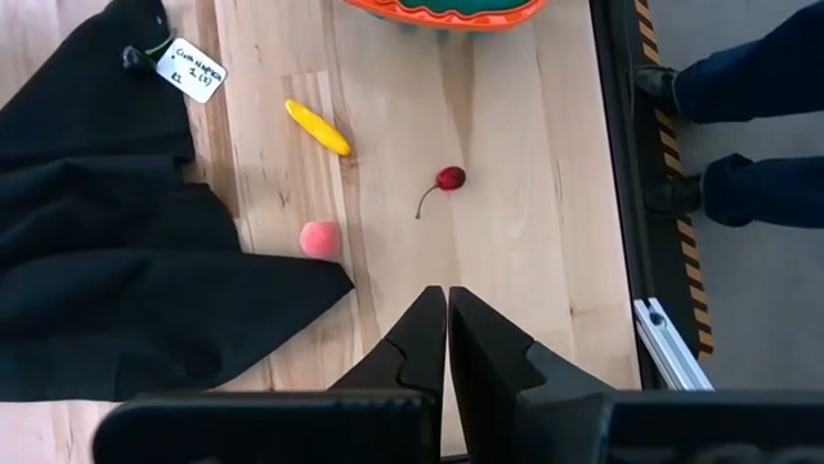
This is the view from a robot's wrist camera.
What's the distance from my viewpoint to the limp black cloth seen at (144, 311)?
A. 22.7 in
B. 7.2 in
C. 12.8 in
C
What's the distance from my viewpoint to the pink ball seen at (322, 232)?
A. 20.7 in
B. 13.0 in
B
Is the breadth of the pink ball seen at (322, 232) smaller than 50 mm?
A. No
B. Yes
B
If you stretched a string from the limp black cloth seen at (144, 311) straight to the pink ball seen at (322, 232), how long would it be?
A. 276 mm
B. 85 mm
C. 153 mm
C
